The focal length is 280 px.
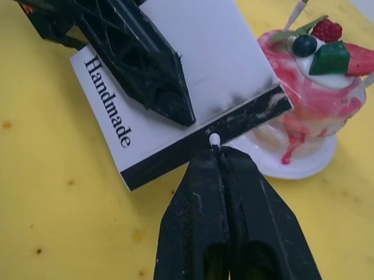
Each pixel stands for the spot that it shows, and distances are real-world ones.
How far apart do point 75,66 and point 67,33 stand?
0.055ft

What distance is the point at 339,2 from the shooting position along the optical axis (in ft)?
1.287

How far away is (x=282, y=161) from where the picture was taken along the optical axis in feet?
0.659

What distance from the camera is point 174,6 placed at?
0.398 feet

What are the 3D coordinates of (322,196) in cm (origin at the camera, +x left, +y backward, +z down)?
(-10.5, -21.1, 4.4)

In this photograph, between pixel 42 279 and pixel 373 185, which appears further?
pixel 373 185

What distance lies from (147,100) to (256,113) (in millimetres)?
47

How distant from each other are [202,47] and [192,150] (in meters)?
0.045

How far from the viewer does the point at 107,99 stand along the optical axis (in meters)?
0.137

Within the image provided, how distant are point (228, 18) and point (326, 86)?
87mm

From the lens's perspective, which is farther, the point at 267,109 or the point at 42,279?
the point at 42,279

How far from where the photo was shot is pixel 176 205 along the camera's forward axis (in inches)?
2.76

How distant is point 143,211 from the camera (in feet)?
0.558

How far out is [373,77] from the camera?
0.510ft

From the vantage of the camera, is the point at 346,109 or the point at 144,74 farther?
the point at 346,109

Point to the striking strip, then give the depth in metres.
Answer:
[208,130], 0.120 metres

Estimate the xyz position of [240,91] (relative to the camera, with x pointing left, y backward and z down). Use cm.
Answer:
(-2.2, -11.5, -2.0)

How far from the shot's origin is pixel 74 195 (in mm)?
164
